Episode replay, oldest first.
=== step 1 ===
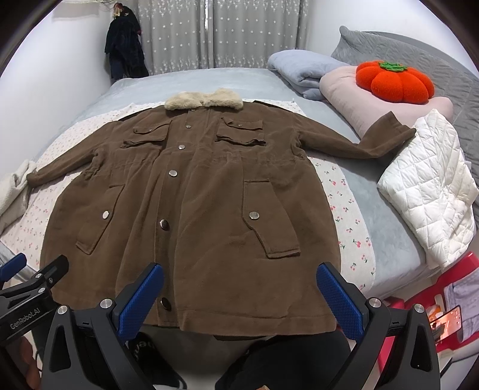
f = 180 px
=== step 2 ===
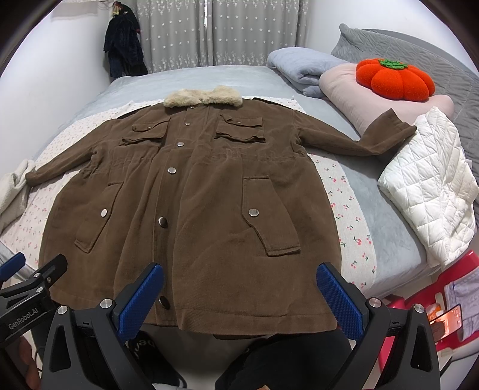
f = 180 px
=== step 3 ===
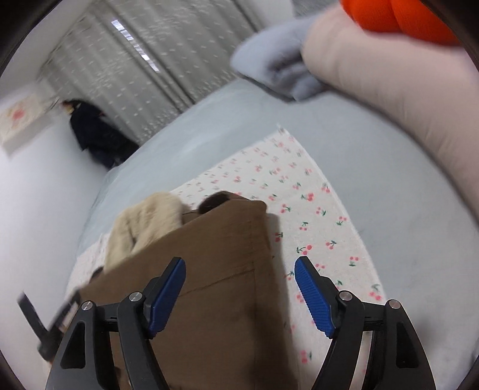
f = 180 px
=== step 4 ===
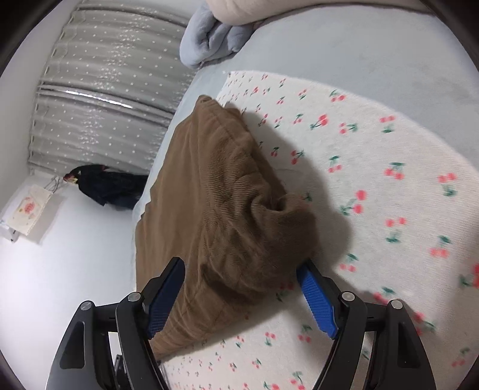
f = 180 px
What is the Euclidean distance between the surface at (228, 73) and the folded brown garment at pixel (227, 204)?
~508 mm
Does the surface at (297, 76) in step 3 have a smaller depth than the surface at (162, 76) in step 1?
yes
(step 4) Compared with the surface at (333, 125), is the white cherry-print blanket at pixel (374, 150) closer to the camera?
yes
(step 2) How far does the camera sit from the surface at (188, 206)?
~269 mm
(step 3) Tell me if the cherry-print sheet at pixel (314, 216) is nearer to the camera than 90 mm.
no
